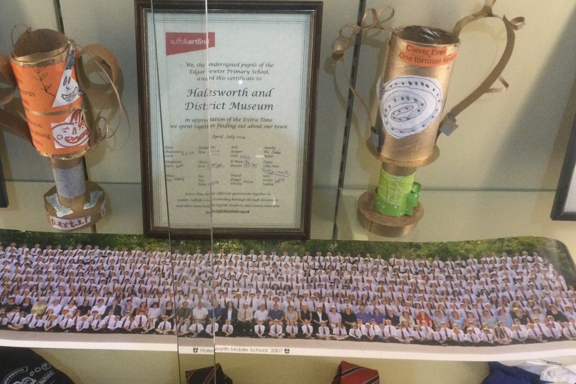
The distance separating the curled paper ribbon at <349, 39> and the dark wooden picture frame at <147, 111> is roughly 271 millimetres.
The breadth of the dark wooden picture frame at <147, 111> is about 226 millimetres.
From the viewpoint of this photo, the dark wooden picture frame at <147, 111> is 939 millimetres away.
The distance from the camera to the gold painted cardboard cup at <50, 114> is 846 millimetres.
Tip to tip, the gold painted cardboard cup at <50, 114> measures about 241 millimetres.
